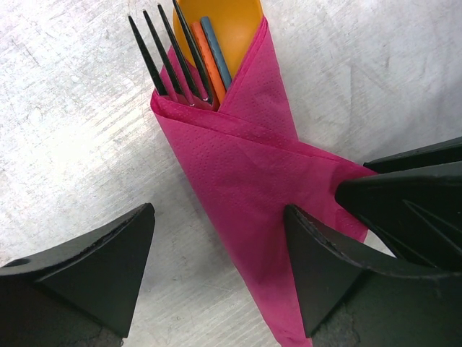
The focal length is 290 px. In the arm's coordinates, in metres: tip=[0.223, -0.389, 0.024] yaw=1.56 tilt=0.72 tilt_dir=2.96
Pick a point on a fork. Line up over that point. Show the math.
Fork: pixel (153, 70)
Spot straight below the gripper: (220, 209)
Error right in the image ≈ -0.032 m
Error up in the image ≈ 0.070 m
Image right, in the arm's axes = (cos(yaw), sin(yaw)) = (cos(1.56), sin(1.56)) = (0.011, 1.000)
Image up, in the arm's axes = (-sin(yaw), cos(yaw)) = (-1.000, 0.011)
Move = error right × image right + error up × image up = -0.032 × (0.011, 1.000) + 0.070 × (-1.000, 0.011) = (-0.070, -0.031) m
Goal = tip + move = (0.223, -0.389) + (-0.070, -0.031) = (0.153, -0.420) m
Distance to move = √((-0.070)² + (-0.031)²) = 0.077 m
Lined up to begin with (within 0.02 m)? 0.077 ≥ 0.02, so no
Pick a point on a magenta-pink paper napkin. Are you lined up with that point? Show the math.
Magenta-pink paper napkin: pixel (244, 160)
Spot straight below the gripper: (220, 209)
Error right in the image ≈ 0.012 m
Error up in the image ≈ 0.026 m
Image right, in the arm's axes = (cos(yaw), sin(yaw)) = (cos(1.56), sin(1.56)) = (0.011, 1.000)
Image up, in the arm's axes = (-sin(yaw), cos(yaw)) = (-1.000, 0.011)
Move = error right × image right + error up × image up = 0.012 × (0.011, 1.000) + 0.026 × (-1.000, 0.011) = (-0.026, 0.012) m
Goal = tip + move = (0.223, -0.389) + (-0.026, 0.012) = (0.197, -0.377) m
Distance to move = √((-0.026)² + 0.012²) = 0.029 m
Lined up (within 0.02 m)? 0.029 ≥ 0.02, so no
